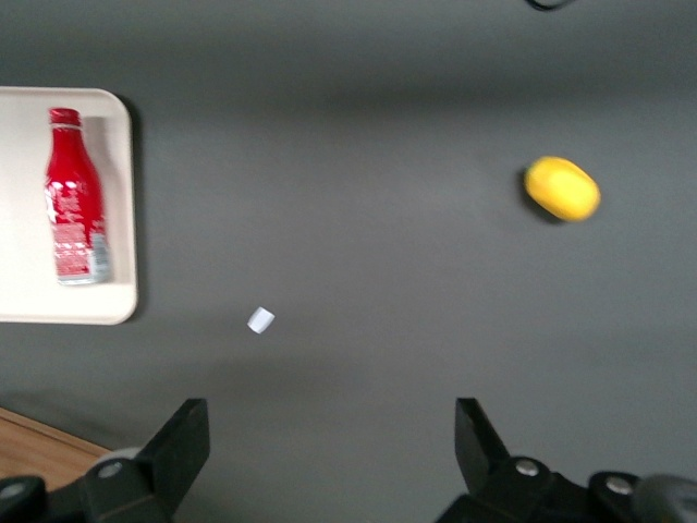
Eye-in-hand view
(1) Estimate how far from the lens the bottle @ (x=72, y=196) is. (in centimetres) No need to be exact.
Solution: 45 centimetres.
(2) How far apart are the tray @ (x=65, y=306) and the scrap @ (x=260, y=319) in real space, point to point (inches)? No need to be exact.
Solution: 9 inches.
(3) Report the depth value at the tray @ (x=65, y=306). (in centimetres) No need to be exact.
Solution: 50 centimetres.
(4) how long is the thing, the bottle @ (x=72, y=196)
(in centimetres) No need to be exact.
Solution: 19 centimetres.
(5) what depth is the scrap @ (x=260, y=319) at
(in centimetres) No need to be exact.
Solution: 50 centimetres.
